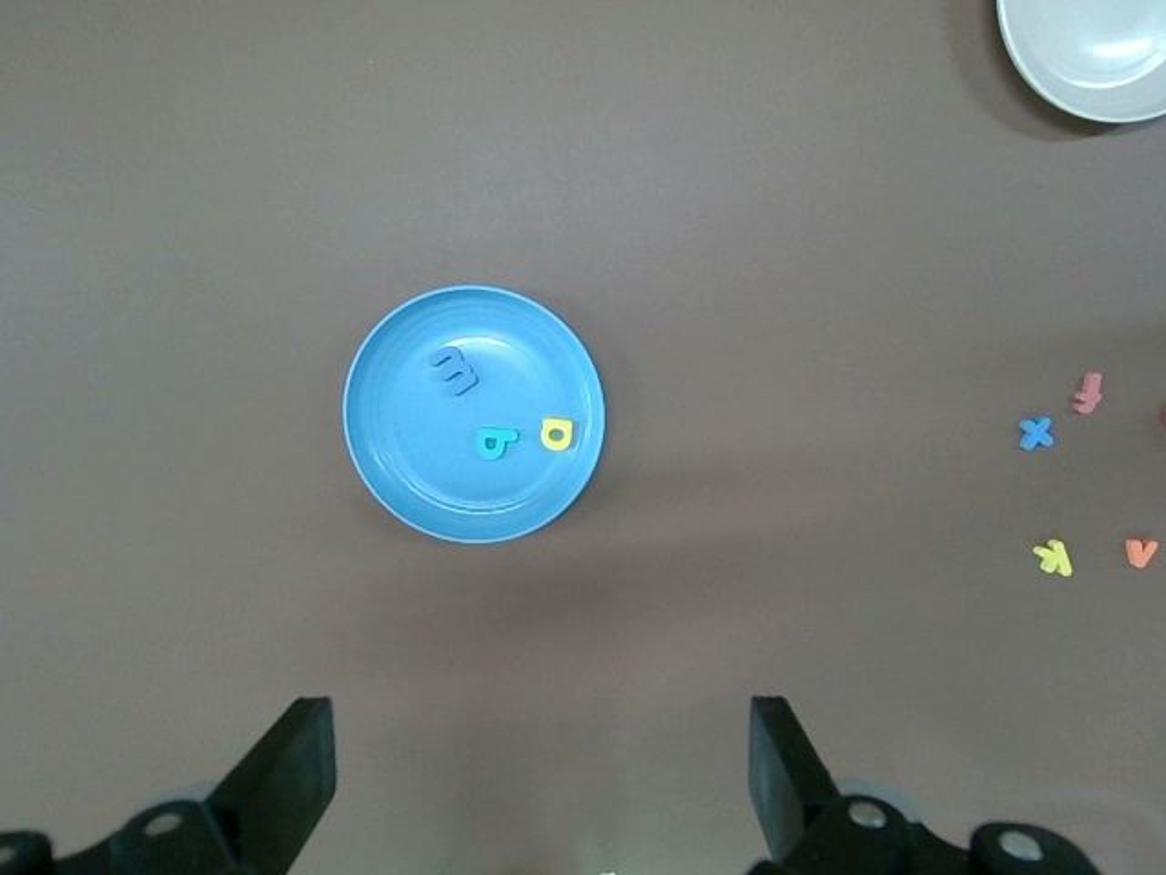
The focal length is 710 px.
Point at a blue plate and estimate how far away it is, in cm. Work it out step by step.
Pixel: (470, 392)
Opposite edges: (343, 414), (603, 414)
Size in the image = 603 - 343 = 260 px
Physical size ≈ 19.7 cm
Depth = focal length · physical size / size in the image = 710 · 19.7 / 260 = 53.8 cm
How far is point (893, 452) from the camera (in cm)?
57.5
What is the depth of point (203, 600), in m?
0.58
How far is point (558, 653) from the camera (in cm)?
59.9
